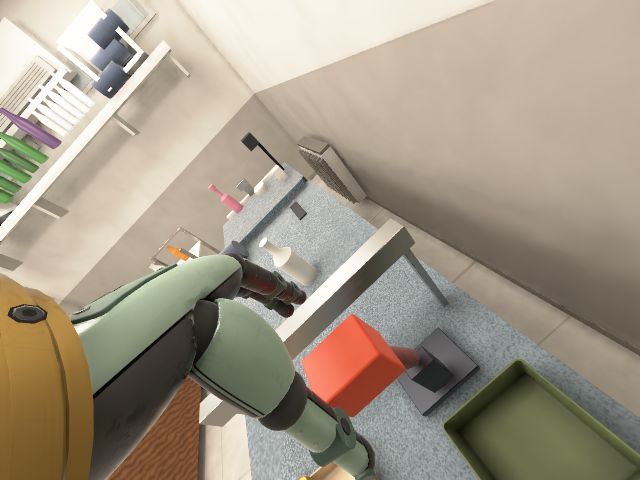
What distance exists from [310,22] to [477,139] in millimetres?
710

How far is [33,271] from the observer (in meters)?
2.650

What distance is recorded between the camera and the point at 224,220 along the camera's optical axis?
318.0 centimetres

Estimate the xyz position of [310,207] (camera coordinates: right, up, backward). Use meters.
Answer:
(-0.048, 0.165, -1.200)

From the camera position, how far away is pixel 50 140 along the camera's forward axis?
201.7cm

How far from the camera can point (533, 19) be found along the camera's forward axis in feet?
1.236

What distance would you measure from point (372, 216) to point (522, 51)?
5.667 feet

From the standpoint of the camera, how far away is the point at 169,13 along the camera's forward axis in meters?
2.154

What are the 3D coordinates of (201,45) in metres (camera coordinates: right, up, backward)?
(-1.165, 1.912, -2.328)

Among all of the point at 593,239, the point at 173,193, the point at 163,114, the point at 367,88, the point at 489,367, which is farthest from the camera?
the point at 173,193

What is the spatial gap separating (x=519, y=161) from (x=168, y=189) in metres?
3.175

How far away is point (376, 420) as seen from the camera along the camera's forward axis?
1.644 feet

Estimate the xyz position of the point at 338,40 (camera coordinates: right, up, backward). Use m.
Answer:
(0.063, 0.674, -0.801)

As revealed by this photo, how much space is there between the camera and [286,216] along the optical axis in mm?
1310

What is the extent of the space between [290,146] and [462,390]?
3.085 metres

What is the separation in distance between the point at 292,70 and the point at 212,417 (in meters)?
1.539

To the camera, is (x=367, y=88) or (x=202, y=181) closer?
(x=367, y=88)

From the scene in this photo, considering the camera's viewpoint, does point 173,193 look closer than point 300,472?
No

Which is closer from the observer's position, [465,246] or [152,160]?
[465,246]

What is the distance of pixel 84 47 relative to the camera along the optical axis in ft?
6.396

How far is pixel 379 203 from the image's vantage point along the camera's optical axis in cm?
209.4

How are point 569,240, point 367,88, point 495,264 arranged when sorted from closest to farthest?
point 569,240 → point 367,88 → point 495,264

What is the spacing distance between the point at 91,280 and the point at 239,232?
2725mm
